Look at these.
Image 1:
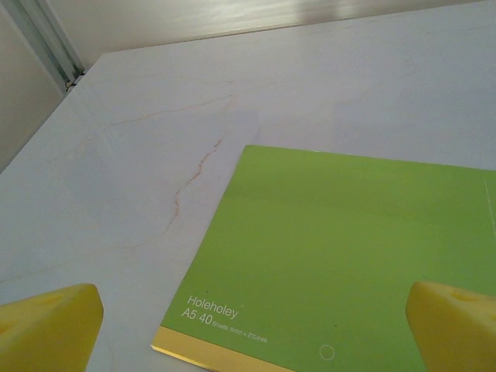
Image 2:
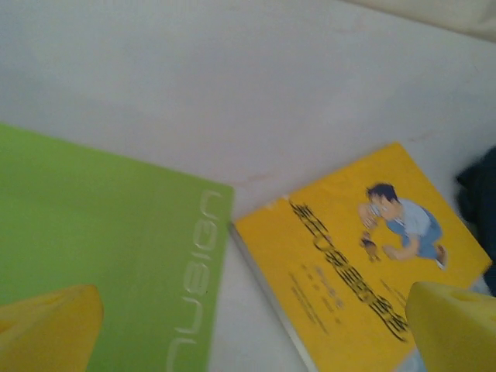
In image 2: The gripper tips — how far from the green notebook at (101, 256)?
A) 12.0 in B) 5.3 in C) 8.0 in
B) 5.3 in
